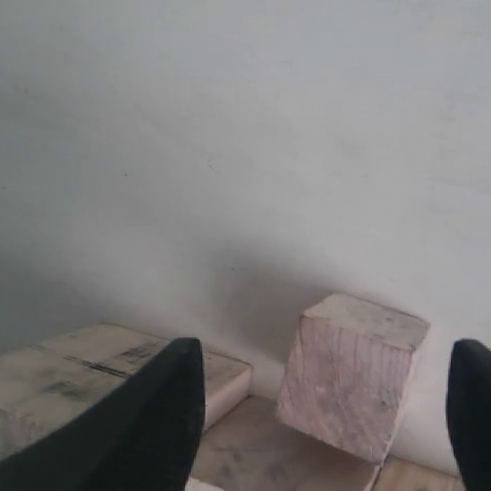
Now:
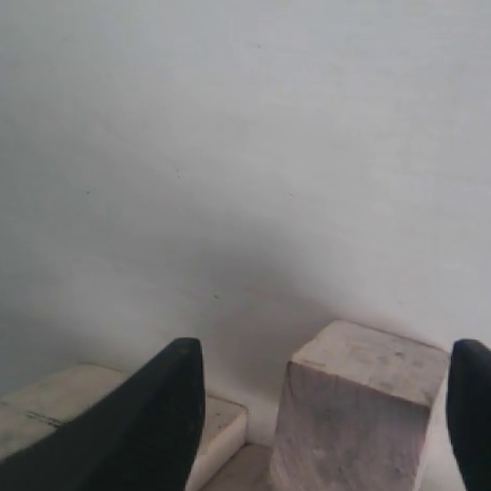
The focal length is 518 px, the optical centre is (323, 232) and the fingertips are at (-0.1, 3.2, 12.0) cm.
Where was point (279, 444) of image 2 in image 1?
[288, 382]
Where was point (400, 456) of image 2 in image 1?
[387, 392]
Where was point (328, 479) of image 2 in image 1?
[326, 411]
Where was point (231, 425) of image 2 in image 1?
[239, 376]
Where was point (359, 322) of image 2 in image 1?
[355, 295]
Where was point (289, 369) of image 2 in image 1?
[301, 321]
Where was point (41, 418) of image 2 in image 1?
[77, 361]
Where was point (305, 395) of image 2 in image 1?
[313, 343]
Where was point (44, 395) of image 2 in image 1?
[76, 344]
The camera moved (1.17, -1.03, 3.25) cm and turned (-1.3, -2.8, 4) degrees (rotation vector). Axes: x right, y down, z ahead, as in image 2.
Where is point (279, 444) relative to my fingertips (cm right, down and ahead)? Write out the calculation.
Same point in image 1: (288, 382)
Lens distortion: small
Without the rotation = (288, 382) rotated by (1.3, 2.8, -4) degrees = (324, 370)
Shift in y = 370 - 444 = -74 px
Pixels from centre = 370 - 232 = 138 px
Depth = (focal length * move down - pixels from centre * move ahead) / shift = (518 * (-1.03) - 138 * 3.25) / (-74) = (-533.54 - 448.5) / (-74) = -982.04 / (-74) = 13.3 cm
Right of the camera = (x - centre x) * depth / focal length = (279 - 323) * 13.3 / 518 = -1.1 cm
Down from the camera = (y - centre y) * depth / focal length = (444 - 232) * 13.3 / 518 = 5.4 cm
From the fingertips = (right, down, depth) - fingertips = (-1.1, 5.4, 13.3) - (-0.1, 3.2, 12.0) = (-1.0, 2.2, 1.3) cm
If I closed now, would that point be between the fingertips? no
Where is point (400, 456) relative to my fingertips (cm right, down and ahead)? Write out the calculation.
Same point in image 1: (387, 392)
Lens distortion: small
Without the rotation = (387, 392) rotated by (1.3, 2.8, -4) degrees = (423, 375)
Shift in y = 375 - 456 = -81 px
Pixels from centre = 375 - 232 = 143 px
Depth = (focal length * move down - pixels from centre * move ahead) / shift = (518 * (-1.03) - 143 * 3.25) / (-81) = (-533.54 - 464.75) / (-81) = -998.29 / (-81) = 12.3 cm
Right of the camera = (x - centre x) * depth / focal length = (400 - 323) * 12.3 / 518 = 1.8 cm
Down from the camera = (y - centre y) * depth / focal length = (456 - 232) * 12.3 / 518 = 5.3 cm
From the fingertips = (right, down, depth) - fingertips = (1.8, 5.3, 12.3) - (-0.1, 3.2, 12.0) = (1.9, 2.1, 0.3) cm
If I closed now, would that point be between the fingertips? no
